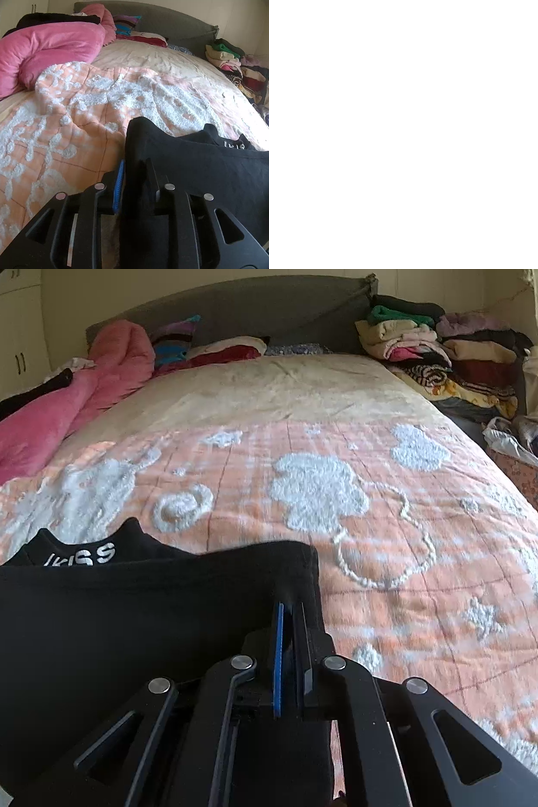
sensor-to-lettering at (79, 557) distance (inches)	7.1
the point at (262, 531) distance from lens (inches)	8.1
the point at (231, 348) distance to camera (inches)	45.7
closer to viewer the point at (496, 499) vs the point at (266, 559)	point at (266, 559)
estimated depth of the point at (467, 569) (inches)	6.3
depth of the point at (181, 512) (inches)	9.2
